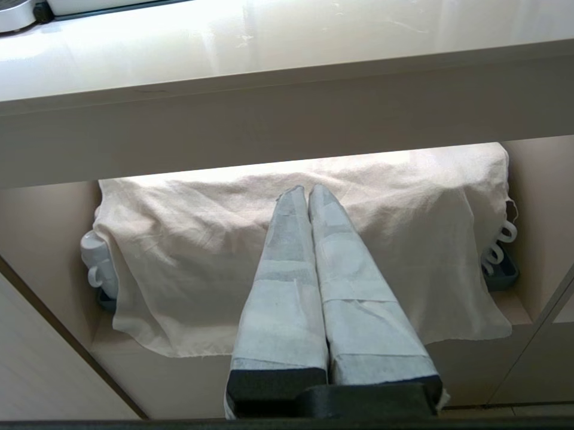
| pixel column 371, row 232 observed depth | 64.8 cm. |
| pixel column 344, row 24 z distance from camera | 41.7 cm. |
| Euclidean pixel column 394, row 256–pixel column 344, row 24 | 38.3 cm. |
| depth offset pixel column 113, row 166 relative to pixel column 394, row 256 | -24.2 cm. |
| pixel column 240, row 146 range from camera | 40.4 cm. |
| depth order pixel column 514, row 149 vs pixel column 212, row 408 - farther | Pixel column 212, row 408. |
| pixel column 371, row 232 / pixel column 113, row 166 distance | 40.9 cm. |
